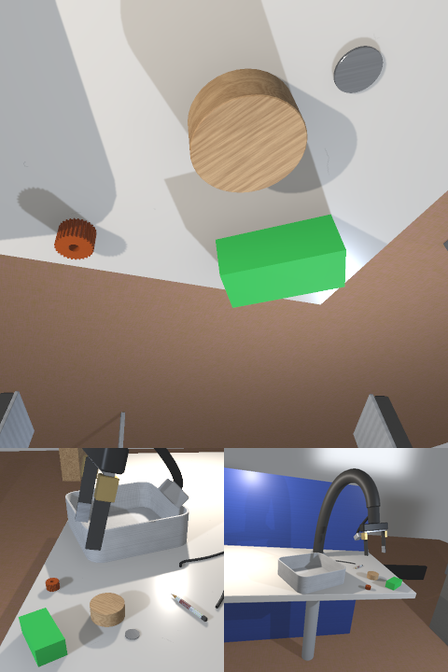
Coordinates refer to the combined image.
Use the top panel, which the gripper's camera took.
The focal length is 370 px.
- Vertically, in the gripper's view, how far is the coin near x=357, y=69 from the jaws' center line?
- Up 8.2 centimeters.
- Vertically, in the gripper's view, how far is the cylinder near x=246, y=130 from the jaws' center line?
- Up 5.9 centimeters.
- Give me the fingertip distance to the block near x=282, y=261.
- Approx. 14.1 centimeters.
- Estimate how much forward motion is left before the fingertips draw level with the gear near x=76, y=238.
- Approx. 12.9 centimeters.
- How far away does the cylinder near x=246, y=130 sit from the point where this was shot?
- Approx. 17.4 centimeters.
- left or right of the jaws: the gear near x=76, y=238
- Left.
